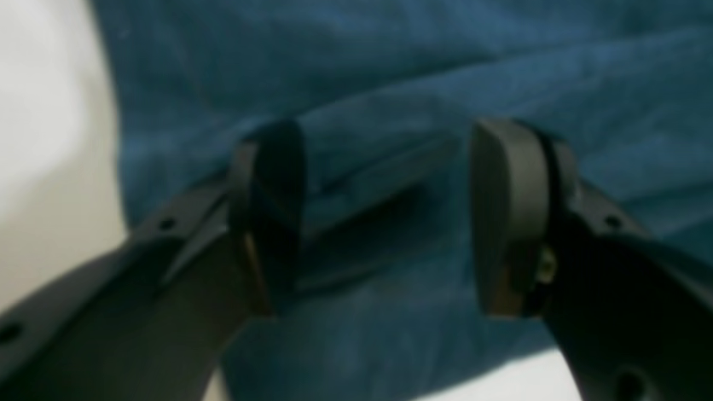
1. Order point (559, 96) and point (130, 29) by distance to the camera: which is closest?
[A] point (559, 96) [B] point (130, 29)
A
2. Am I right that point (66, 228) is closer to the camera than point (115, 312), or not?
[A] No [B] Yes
A
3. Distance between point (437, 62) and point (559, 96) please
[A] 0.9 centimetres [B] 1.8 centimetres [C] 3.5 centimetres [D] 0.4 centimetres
C
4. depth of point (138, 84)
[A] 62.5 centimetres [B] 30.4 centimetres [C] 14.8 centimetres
C
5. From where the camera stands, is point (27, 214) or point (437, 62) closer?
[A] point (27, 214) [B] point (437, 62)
B
